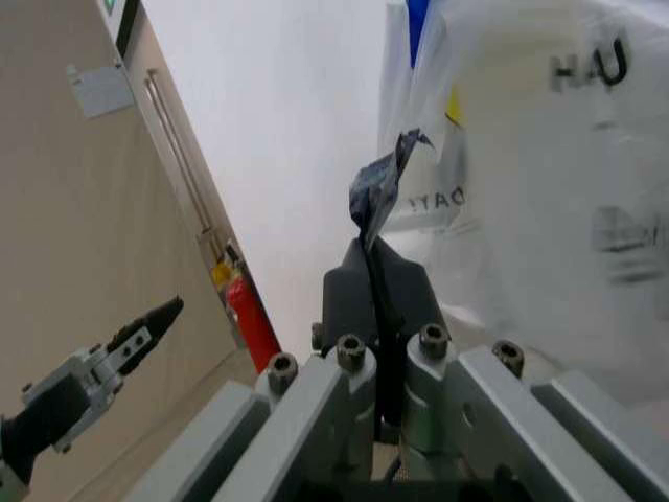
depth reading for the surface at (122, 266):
2.00 metres
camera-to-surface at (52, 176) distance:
1.84 metres
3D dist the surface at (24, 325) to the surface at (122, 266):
0.49 metres
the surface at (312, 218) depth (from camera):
0.76 metres
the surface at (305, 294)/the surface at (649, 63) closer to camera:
The surface at (649, 63)
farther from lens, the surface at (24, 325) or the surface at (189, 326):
The surface at (189, 326)
